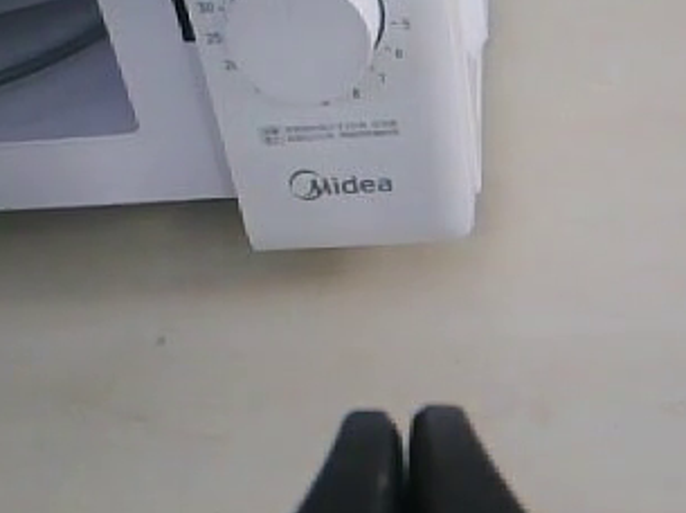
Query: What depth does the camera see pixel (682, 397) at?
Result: Around 341 millimeters
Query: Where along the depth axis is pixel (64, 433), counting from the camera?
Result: Around 375 millimeters
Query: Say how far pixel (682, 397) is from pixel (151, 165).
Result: Around 205 millimeters
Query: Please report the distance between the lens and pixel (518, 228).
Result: Around 417 millimeters
